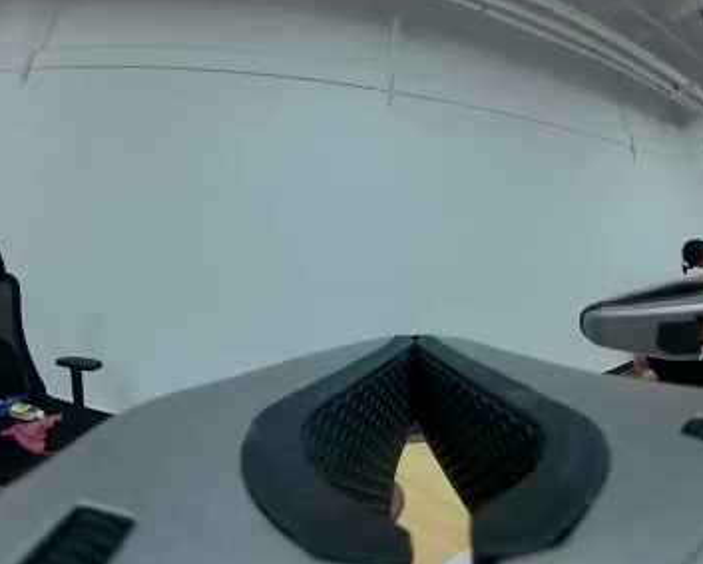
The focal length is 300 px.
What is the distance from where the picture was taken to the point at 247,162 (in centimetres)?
156.9

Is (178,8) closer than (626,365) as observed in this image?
Yes

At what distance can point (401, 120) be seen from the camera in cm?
163.4

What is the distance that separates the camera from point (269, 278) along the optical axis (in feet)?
5.442

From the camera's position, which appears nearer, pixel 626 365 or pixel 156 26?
pixel 156 26

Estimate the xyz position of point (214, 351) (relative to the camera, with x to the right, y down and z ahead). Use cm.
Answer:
(-74.8, 39.8, 167.7)

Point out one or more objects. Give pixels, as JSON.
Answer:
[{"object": "yellow round table", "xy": [431, 499]}]

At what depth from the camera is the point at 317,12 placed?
58.58 inches

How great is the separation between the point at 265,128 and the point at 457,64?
139.0 cm

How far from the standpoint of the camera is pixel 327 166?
1.619 metres

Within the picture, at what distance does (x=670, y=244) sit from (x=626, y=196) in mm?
953

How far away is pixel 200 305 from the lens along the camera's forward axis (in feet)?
5.371

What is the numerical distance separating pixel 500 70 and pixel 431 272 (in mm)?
1623

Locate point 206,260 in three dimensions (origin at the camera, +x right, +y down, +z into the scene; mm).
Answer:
(-783, -91, 1609)

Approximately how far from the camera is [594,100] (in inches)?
71.44

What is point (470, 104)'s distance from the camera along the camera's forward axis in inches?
65.89

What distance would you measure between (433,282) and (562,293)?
1.064 metres
